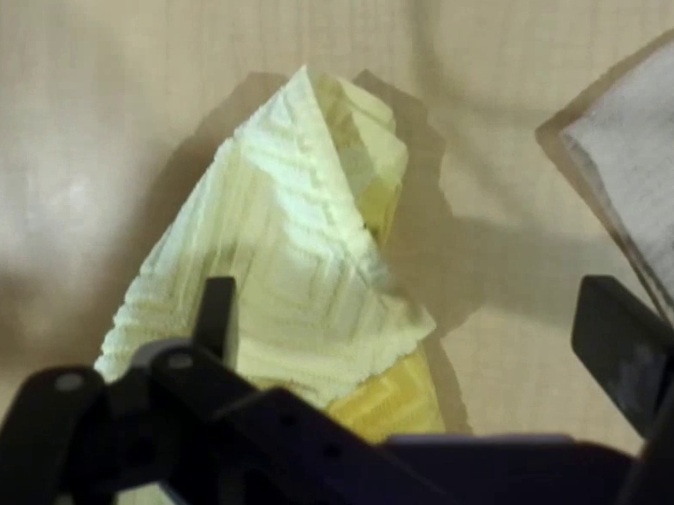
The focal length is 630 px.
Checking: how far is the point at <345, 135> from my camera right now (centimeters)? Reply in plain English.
From where the picture was taken, the point at <345, 135> is about 24 centimeters away.

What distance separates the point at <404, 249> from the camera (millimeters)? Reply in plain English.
From where the picture was taken, the point at <404, 249> is about 279 millimeters away.

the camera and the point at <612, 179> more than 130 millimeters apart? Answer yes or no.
Yes.

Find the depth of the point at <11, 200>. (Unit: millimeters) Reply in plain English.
Relative to the camera, the point at <11, 200> sits at a depth of 285 millimeters.

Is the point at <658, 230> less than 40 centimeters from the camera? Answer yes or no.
Yes.

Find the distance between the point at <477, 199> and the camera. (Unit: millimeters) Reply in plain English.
The z-distance from the camera to the point at <477, 199> is 275 millimeters.

